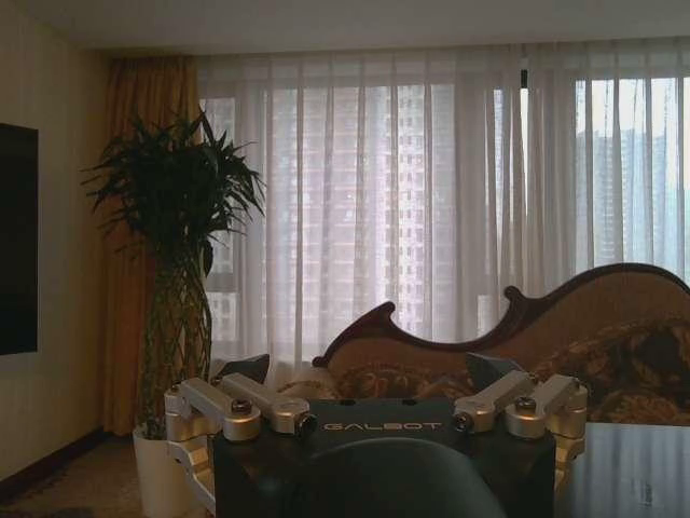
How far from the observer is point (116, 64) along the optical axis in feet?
8.267

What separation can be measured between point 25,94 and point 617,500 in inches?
101.70

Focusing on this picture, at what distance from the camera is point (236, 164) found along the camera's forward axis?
1.970 meters

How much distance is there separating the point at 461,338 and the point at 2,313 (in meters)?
2.210

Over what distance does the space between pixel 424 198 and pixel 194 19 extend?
151.5cm

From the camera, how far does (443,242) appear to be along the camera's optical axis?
2507 millimetres

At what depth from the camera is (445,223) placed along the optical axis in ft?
8.226

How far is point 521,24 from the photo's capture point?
2.105m

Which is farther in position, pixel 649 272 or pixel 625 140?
pixel 625 140

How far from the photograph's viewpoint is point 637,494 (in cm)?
44.7

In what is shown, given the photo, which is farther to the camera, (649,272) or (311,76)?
(311,76)

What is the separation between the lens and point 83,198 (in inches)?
92.95

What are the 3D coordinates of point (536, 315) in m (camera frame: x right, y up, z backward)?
(0.845, -0.228, -1.880)

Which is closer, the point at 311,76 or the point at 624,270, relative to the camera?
the point at 624,270

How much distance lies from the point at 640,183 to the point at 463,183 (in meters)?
1.021

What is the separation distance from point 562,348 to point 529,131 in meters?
1.375

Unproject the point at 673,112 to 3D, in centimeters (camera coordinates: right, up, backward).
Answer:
(188.9, 87.6, -242.9)

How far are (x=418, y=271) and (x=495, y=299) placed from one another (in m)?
0.474

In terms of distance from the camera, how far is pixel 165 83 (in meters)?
2.496

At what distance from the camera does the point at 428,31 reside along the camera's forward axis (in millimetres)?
2188

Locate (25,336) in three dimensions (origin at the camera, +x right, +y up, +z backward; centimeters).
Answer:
(-133.6, -29.9, -175.0)
